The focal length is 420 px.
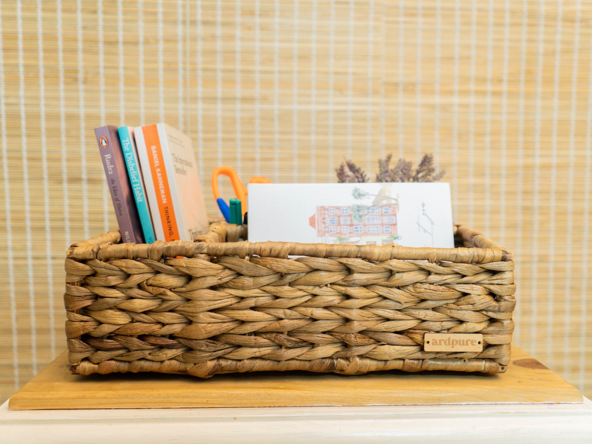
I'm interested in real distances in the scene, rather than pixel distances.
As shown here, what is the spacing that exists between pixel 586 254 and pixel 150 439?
104cm

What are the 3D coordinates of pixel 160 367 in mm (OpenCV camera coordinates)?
(-155, 167, 484)

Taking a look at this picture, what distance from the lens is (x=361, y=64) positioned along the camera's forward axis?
3.18 ft

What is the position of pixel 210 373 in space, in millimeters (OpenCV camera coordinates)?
(-98, 174, 484)

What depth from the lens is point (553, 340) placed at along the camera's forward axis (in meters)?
1.02

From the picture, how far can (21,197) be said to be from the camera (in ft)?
3.12

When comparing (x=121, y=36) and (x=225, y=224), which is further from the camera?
(x=121, y=36)

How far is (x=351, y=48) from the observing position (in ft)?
3.17

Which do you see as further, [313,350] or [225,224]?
[225,224]

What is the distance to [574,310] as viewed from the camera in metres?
1.02

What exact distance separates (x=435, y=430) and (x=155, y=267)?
0.35 m

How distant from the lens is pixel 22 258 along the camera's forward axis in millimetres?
955

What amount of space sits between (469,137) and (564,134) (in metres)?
0.23

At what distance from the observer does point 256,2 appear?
943mm

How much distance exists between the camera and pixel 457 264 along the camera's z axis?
1.58 ft

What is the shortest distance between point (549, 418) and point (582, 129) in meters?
0.80

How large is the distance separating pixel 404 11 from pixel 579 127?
0.50 metres

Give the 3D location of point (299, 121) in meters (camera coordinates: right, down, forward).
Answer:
(0.01, -0.23, 0.98)

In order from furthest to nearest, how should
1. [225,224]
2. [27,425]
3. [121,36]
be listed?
1. [121,36]
2. [225,224]
3. [27,425]

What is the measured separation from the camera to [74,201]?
3.15ft

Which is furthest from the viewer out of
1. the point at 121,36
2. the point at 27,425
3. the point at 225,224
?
the point at 121,36

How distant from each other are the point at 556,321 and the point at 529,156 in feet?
1.32
